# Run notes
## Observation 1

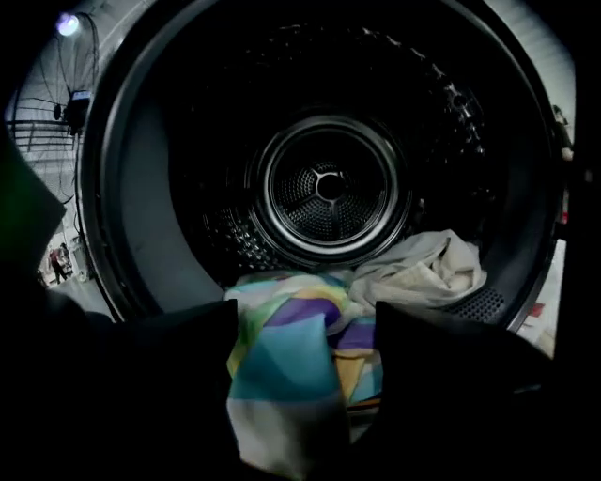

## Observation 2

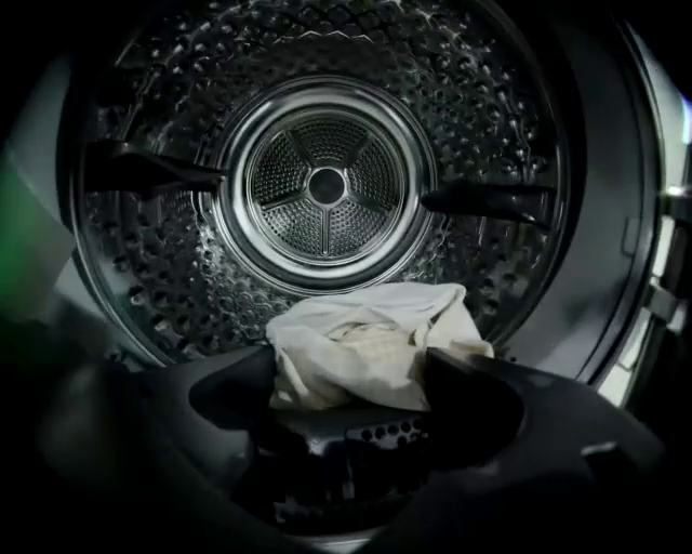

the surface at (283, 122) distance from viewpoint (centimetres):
32.0
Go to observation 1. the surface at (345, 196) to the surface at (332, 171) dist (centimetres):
10.0
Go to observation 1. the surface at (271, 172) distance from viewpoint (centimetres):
46.9
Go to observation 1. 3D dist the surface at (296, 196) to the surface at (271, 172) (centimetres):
12.3
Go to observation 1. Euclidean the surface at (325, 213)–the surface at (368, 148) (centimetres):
27.9
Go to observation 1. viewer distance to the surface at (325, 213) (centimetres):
50.0
